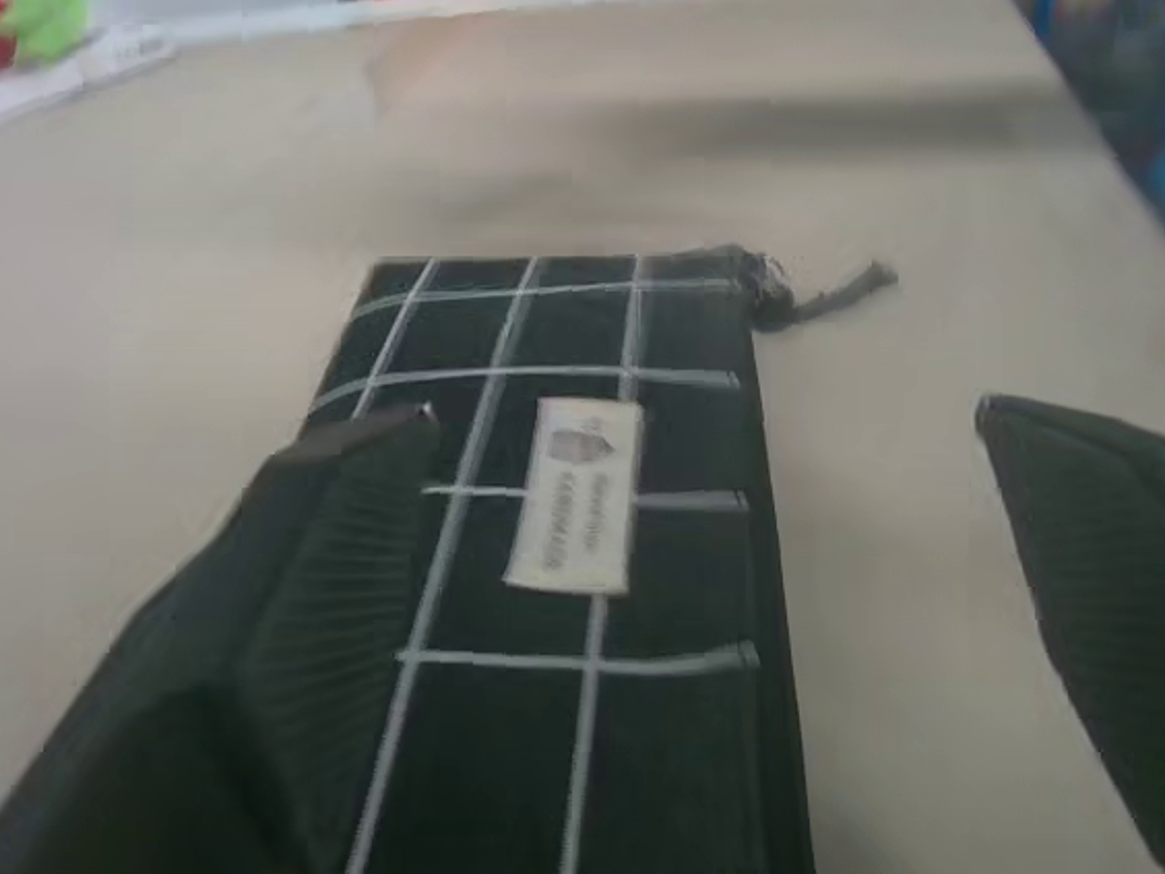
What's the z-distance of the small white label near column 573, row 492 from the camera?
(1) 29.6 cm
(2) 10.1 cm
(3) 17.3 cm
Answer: 3
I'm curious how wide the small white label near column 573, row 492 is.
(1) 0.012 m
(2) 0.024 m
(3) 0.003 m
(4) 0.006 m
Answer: 2
